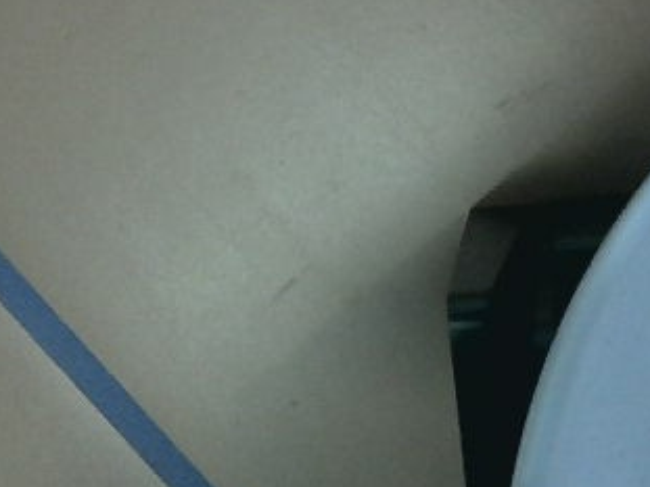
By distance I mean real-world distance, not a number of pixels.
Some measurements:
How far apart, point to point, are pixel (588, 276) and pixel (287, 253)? approx. 9.0 centimetres
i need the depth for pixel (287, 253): approx. 24.3 centimetres
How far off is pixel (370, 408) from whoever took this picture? approx. 24.8 centimetres
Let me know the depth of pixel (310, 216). approx. 23.9 centimetres
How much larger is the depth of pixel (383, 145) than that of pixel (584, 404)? approx. 5.8 centimetres
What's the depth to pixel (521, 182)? approx. 22.7 centimetres
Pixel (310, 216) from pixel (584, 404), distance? approx. 9.0 centimetres
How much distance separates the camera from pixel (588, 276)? approx. 17.4 centimetres
